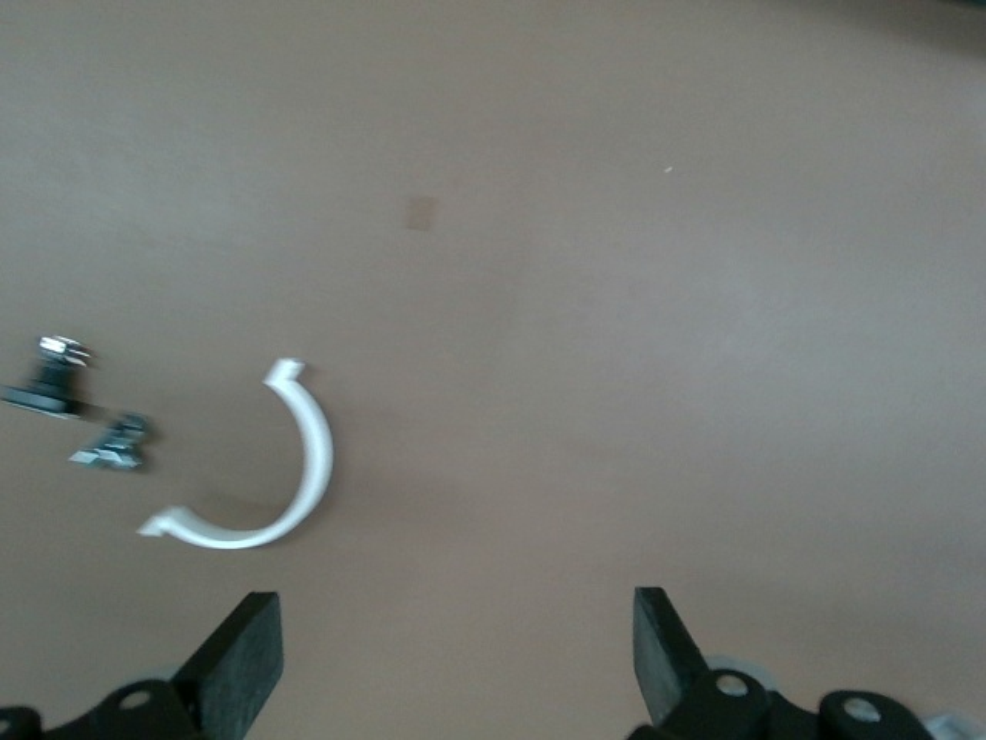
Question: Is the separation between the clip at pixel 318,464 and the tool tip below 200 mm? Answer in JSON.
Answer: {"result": false}

